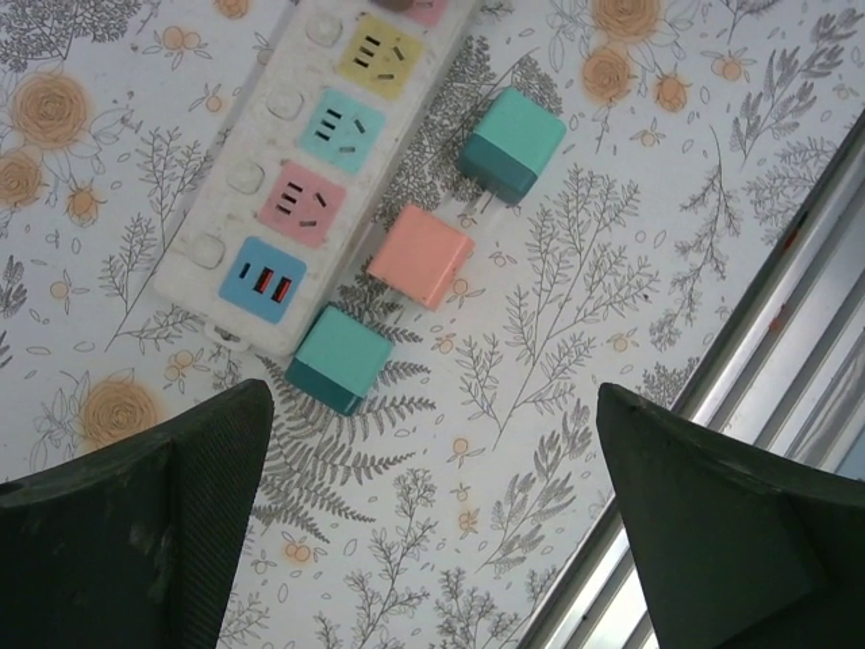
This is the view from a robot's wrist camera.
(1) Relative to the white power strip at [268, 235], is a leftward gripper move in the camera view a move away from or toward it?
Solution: toward
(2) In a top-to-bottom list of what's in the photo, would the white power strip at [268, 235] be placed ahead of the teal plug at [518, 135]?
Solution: no
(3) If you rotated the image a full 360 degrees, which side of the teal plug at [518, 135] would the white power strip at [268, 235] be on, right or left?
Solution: left
